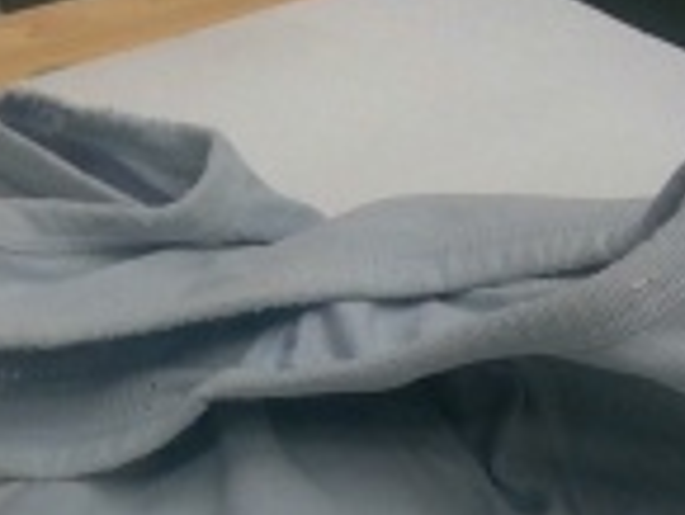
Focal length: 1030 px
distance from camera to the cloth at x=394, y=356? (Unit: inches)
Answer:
That's 9in.
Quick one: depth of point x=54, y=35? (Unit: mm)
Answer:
Point x=54, y=35 sits about 522mm away.
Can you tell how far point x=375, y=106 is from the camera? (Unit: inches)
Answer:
Looks like 18in.
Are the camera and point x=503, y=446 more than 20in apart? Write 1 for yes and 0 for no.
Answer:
0
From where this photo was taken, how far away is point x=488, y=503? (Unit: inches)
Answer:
Roughly 10in from the viewpoint.
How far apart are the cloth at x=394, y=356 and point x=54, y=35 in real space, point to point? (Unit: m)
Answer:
My estimate is 0.36m.
